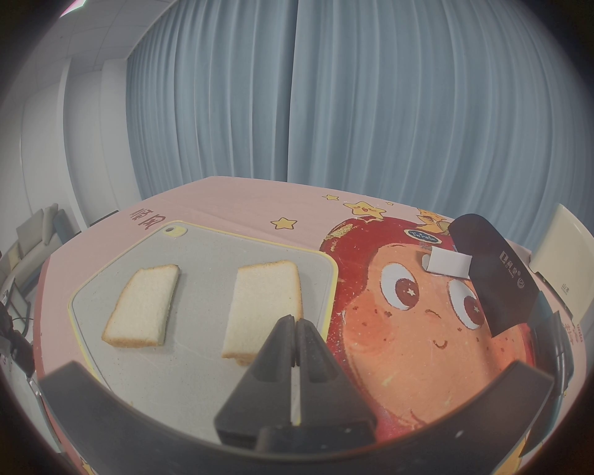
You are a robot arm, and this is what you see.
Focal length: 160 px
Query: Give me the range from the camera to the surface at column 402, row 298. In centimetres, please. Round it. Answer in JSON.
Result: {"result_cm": 12}
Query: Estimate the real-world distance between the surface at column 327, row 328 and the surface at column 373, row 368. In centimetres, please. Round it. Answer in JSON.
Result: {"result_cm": 4}
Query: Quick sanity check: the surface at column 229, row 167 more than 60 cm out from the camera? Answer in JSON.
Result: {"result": true}
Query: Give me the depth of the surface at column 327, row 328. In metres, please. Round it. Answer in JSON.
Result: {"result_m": 0.10}
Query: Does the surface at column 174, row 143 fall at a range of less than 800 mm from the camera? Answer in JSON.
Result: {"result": false}
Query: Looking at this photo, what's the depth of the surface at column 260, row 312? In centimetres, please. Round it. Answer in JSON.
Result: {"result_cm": 10}
